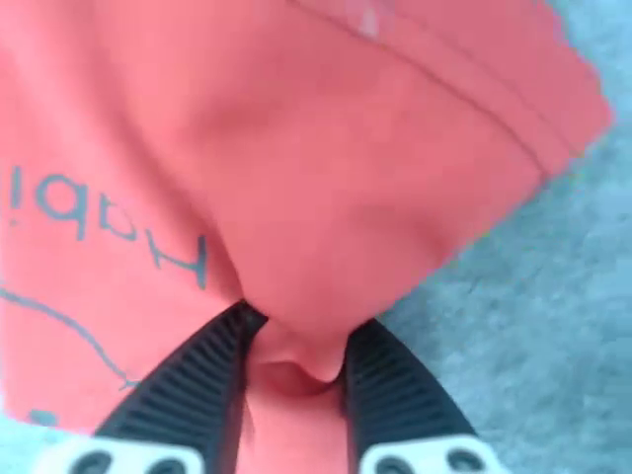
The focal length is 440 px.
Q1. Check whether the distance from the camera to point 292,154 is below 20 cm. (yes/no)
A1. yes

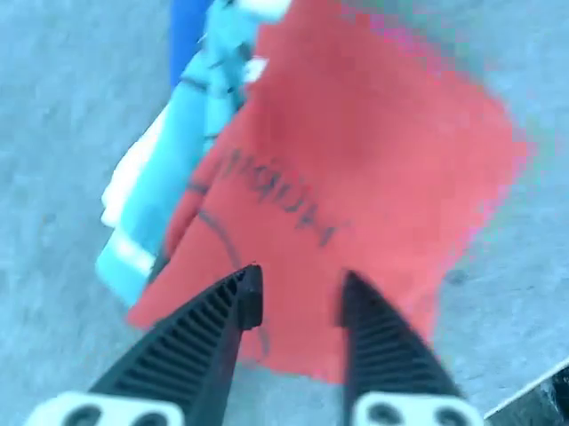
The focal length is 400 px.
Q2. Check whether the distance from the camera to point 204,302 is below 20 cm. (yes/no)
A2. yes

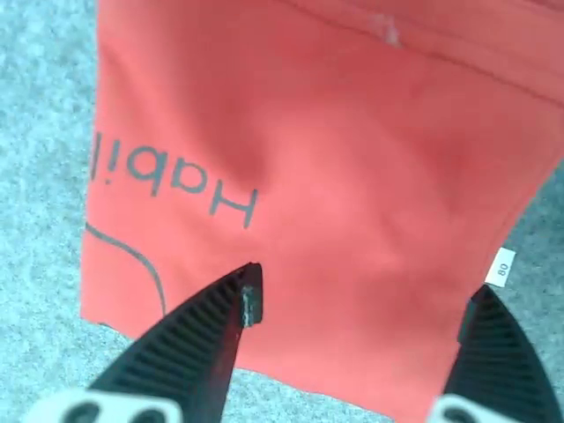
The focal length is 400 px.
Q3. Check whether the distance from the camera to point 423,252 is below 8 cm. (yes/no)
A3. no

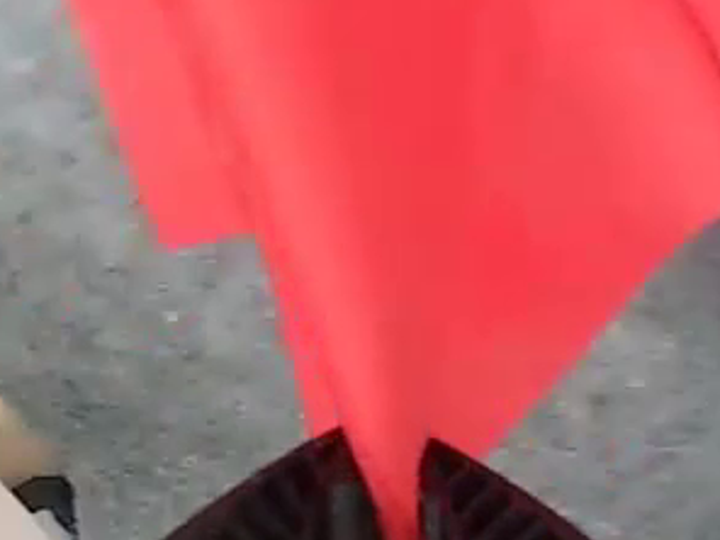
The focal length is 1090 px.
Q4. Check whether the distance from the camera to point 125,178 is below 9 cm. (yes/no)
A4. no

